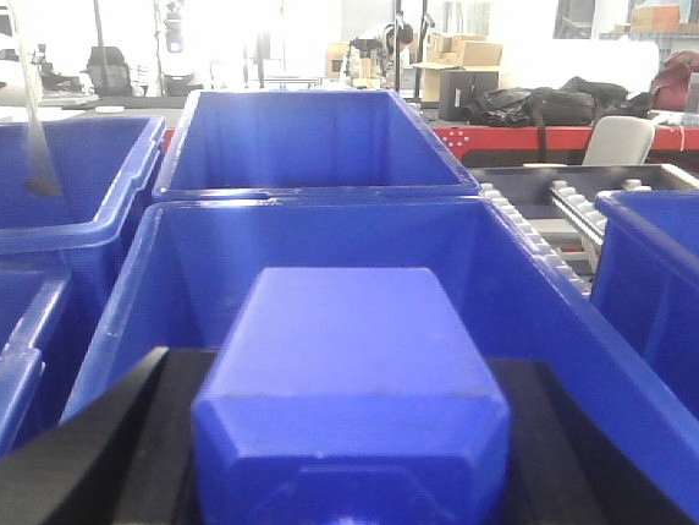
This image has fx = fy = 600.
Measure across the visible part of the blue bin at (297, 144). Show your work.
Actual size: about 34.5 cm
Opposite edges: (170, 147), (440, 141)
Apparent size = sqrt((440 - 170)^2 + (147 - 141)^2) = 270 px
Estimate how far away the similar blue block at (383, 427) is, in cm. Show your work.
Actual size: about 4.1 cm
Opposite edges: (194, 427), (507, 427)
Apparent size = 507 - 194 = 313 px
Distance = focal length * actual size / apparent size = 600 * 4.1 / 313 = 7.9 cm
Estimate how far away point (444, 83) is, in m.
2.667
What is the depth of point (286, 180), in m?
1.044
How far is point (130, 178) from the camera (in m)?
0.579
